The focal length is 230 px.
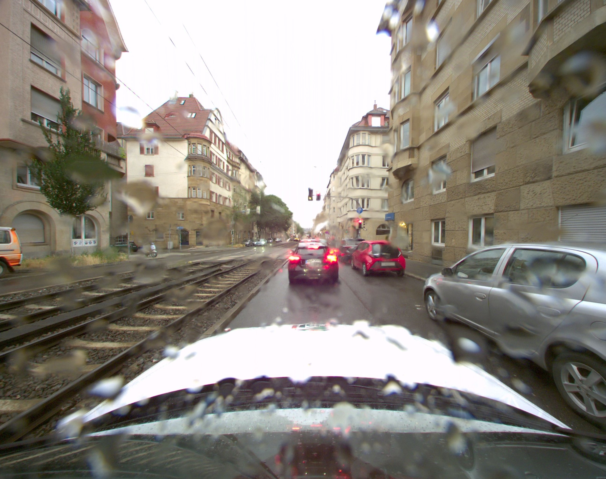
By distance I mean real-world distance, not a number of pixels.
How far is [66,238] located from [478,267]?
22.1 meters

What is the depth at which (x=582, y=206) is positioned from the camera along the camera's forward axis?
18.8ft

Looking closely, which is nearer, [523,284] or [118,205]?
[523,284]

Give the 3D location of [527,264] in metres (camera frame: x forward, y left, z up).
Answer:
(2.82, -2.74, -0.32)

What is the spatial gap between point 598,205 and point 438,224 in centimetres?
731

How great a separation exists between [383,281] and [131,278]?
9.59 m

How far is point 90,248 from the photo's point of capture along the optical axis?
17.2 metres

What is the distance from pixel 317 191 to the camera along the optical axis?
2189 centimetres

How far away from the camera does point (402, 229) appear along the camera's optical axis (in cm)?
1716

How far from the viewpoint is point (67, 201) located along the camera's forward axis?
11834 mm

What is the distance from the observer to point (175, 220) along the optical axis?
98.5 feet

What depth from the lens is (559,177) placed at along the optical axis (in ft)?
20.0

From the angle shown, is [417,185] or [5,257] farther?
[417,185]

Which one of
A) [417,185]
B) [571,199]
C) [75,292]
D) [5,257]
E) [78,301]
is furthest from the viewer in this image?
[417,185]

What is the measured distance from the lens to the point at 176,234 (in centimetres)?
3460

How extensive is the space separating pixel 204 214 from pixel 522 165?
36289 millimetres

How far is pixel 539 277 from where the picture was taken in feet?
9.13

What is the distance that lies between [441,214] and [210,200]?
34.6 metres

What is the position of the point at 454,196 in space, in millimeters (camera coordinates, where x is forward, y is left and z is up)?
(10514, -6820, 1925)

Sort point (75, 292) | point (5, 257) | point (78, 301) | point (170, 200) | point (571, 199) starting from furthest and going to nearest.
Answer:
point (170, 200) > point (5, 257) > point (75, 292) > point (571, 199) > point (78, 301)

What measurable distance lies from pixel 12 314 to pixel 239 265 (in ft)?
26.9

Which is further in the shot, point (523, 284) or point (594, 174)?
point (594, 174)

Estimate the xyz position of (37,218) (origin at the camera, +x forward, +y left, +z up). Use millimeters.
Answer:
(13912, 16581, 1202)
